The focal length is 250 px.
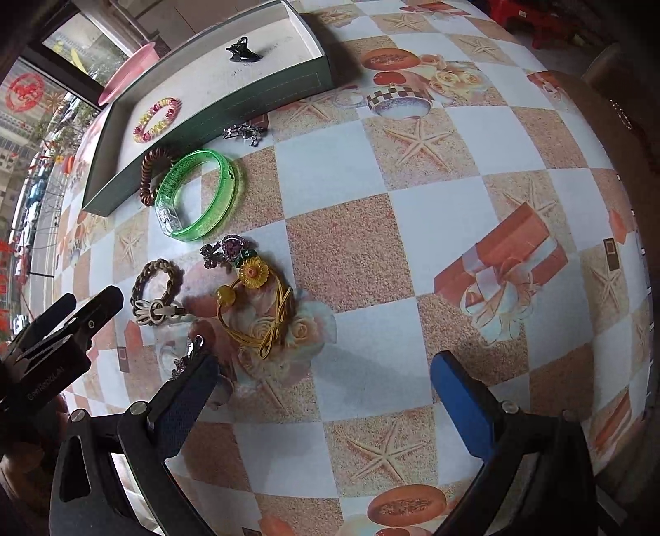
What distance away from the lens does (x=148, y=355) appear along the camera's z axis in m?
0.173

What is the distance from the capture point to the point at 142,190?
183mm

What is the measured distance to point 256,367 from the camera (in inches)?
5.92

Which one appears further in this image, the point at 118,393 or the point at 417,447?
the point at 118,393

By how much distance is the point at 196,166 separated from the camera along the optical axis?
0.182 meters

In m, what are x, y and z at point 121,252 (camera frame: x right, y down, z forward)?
(-0.204, -0.029, 0.195)

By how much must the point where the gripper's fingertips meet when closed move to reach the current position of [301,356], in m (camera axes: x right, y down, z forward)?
(-0.014, 0.007, 0.016)

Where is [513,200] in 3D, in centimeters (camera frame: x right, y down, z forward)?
(12.4, -5.3, 12.5)

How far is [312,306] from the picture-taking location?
14.7 centimetres

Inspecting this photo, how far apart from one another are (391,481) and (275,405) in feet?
0.300

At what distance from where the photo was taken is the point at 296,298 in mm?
149

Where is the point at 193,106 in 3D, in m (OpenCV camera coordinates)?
(-0.134, -0.181, 0.191)

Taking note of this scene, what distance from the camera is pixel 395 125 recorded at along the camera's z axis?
148mm

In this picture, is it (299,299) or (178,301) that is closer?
(299,299)

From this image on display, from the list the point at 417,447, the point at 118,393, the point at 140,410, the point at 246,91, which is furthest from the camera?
the point at 118,393

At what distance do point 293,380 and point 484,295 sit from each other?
0.124m

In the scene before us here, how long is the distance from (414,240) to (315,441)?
0.447 ft

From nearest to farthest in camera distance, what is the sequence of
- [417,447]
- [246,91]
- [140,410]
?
[140,410]
[417,447]
[246,91]

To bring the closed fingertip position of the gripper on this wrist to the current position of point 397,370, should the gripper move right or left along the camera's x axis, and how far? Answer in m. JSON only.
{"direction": "right", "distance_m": 0.040}

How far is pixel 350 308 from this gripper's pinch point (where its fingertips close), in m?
0.029

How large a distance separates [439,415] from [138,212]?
0.298m

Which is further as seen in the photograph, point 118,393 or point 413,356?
point 118,393

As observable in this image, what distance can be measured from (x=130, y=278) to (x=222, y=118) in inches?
6.47

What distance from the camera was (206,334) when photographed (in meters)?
0.161

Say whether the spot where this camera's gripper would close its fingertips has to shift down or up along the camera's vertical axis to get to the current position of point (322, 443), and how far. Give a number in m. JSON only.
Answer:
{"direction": "down", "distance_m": 0.064}

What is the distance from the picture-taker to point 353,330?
0.460ft

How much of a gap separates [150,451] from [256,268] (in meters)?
0.115
